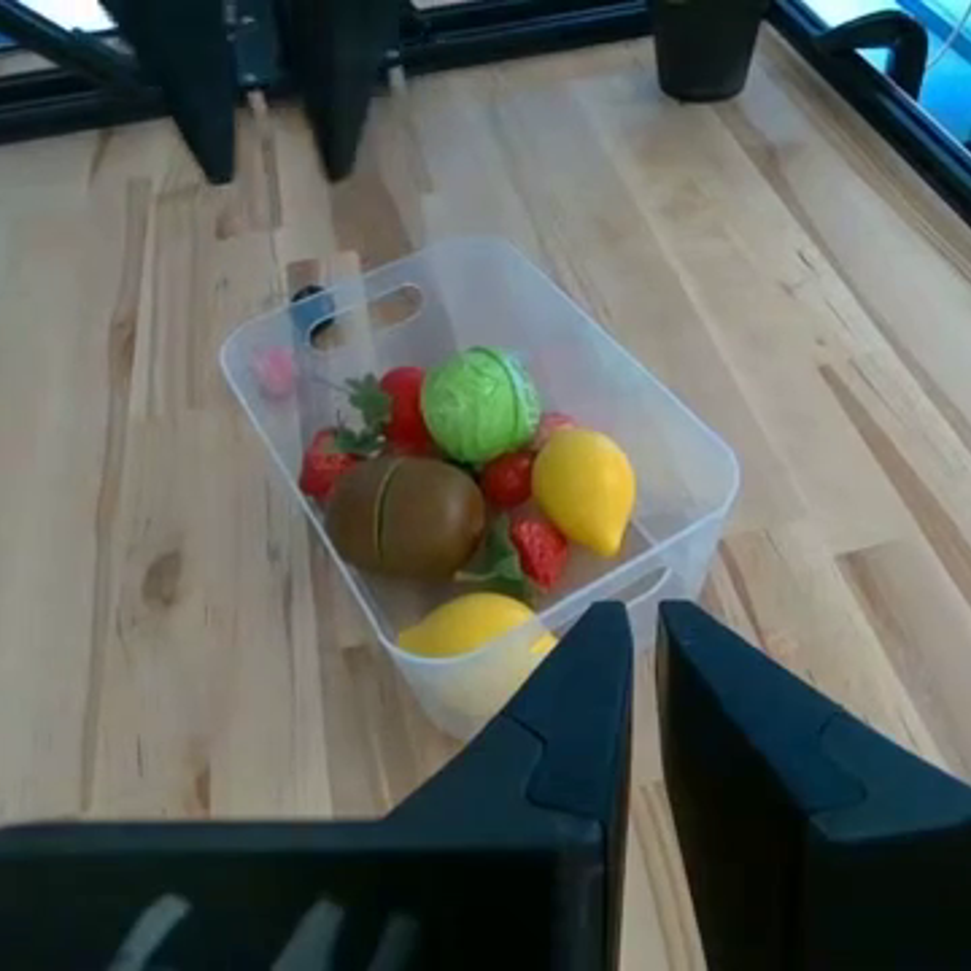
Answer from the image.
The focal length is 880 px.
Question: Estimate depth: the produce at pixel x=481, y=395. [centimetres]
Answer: ~36.9 cm

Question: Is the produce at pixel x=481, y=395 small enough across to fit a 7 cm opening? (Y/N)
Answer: Y

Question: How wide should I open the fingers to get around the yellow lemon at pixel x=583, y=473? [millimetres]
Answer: ~41 mm

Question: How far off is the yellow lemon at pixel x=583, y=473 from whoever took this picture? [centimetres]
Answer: ~32.9 cm

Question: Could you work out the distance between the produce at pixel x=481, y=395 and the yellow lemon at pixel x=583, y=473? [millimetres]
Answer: ~67 mm

